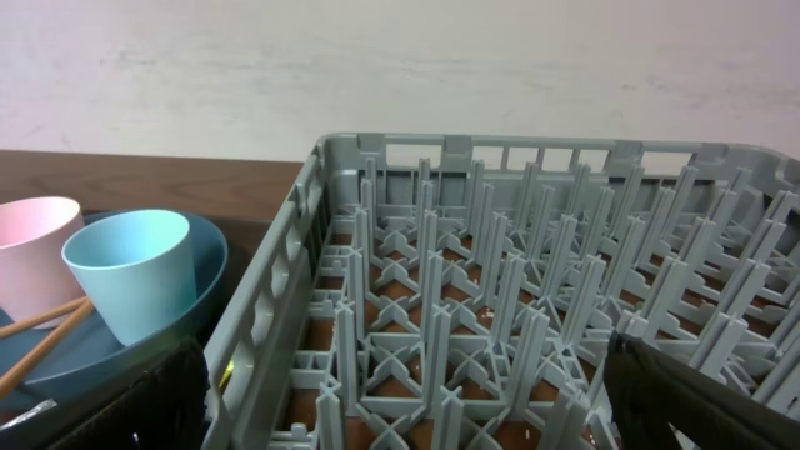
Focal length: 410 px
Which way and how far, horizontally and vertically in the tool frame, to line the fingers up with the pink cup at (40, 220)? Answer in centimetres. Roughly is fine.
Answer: left by 28 cm; down by 6 cm
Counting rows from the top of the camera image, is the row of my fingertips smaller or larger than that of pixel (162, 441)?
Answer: smaller
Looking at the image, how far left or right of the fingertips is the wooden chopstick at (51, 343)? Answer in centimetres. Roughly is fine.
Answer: left by 22 cm
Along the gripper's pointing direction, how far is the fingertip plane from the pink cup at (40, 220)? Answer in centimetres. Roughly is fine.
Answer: 21 cm
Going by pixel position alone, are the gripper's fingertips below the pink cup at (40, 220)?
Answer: yes
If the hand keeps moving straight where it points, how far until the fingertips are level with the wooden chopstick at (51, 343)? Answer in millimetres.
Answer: 125 mm
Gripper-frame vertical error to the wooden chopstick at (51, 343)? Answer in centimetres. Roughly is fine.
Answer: down by 10 cm
